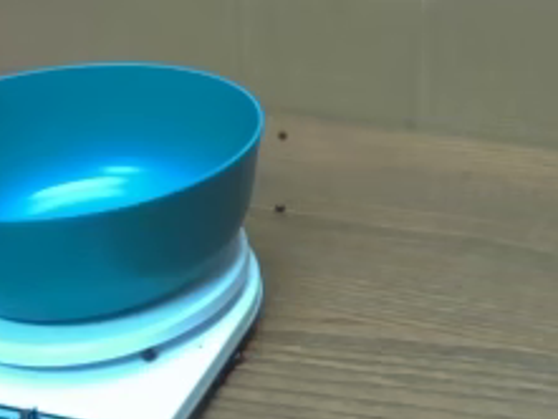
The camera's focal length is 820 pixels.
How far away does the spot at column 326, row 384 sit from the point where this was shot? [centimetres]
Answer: approximately 38.5 cm
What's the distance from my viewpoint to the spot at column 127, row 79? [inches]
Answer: approximately 18.3 in
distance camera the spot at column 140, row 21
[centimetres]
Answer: approximately 70.1 cm
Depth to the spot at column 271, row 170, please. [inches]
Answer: approximately 23.1 in
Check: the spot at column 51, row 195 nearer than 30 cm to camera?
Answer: no
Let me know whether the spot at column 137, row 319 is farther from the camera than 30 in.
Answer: no
